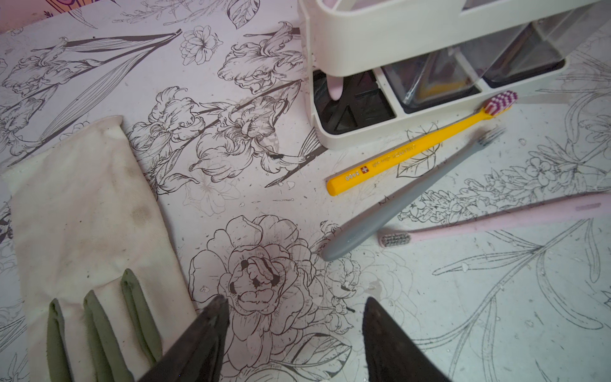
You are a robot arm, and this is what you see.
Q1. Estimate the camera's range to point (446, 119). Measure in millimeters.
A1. approx. 204 millimeters

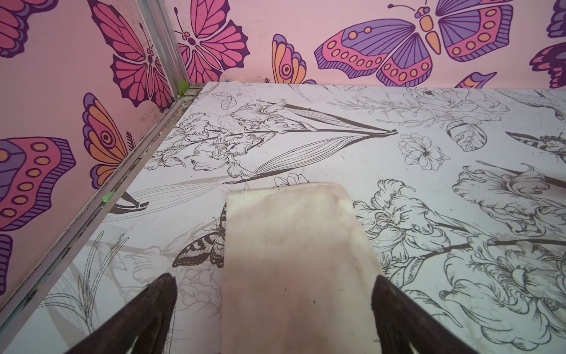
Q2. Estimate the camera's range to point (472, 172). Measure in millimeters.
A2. approx. 227 millimeters

